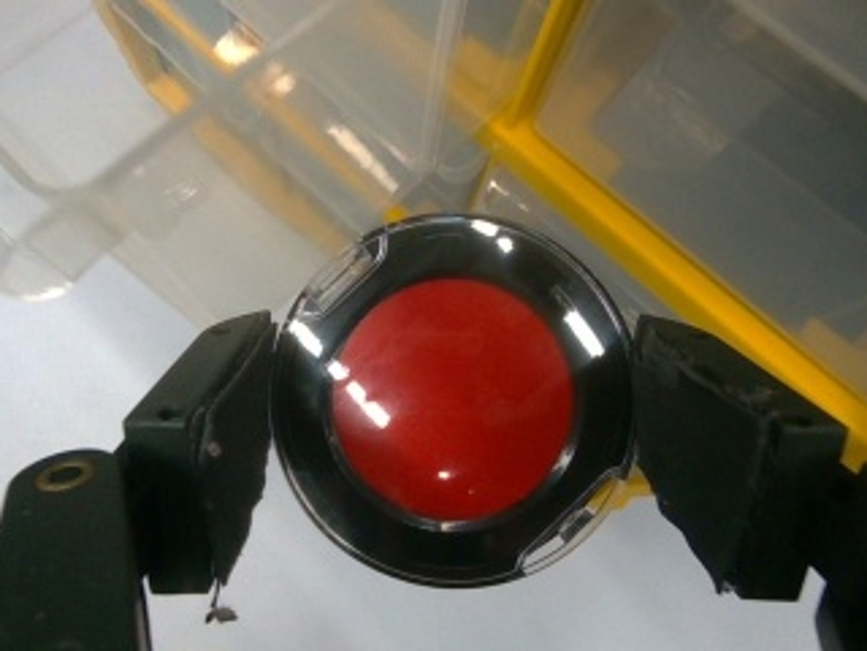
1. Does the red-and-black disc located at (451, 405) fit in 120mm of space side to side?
Yes.
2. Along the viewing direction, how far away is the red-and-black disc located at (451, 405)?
87mm.
